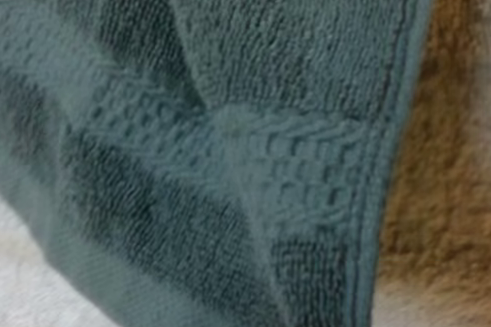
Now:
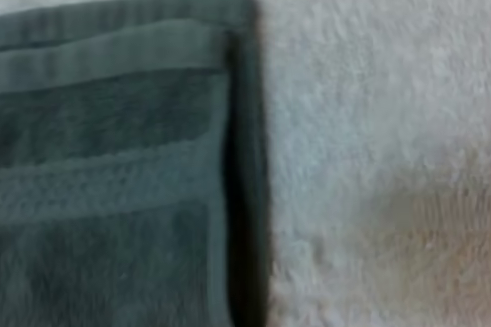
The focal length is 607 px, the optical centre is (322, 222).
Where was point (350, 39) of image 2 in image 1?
out of view
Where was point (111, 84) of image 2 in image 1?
out of view
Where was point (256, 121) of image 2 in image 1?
out of view
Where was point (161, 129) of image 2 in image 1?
out of view
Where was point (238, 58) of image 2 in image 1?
out of view
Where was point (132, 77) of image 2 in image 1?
out of view
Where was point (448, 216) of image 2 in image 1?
out of view
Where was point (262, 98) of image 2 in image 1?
out of view
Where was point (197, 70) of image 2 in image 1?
out of view
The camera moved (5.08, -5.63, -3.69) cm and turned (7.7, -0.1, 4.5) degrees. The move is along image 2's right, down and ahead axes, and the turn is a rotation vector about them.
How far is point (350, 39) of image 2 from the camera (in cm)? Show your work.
Match in image 1: out of view, so can't triangulate
Estimated depth ≈ 22.5 cm
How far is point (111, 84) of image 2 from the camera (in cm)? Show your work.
Match in image 1: out of view, so can't triangulate
Estimated depth ≈ 24.6 cm
